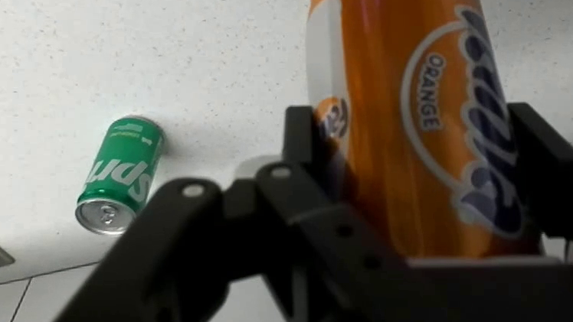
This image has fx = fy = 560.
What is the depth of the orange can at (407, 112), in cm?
14.8
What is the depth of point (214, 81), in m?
0.510
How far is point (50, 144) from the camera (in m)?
0.571
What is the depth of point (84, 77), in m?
0.513
